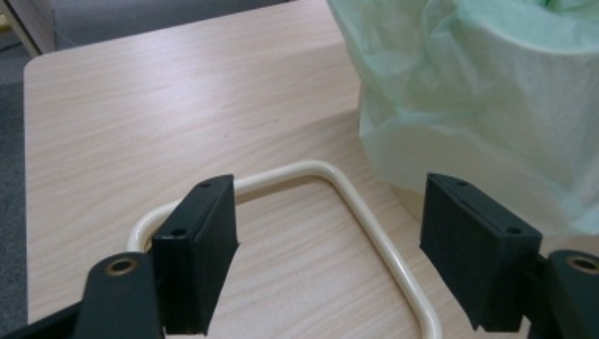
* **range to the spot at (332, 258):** 23cm
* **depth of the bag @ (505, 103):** 14cm
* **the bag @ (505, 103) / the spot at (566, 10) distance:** 15cm
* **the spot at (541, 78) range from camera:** 14cm
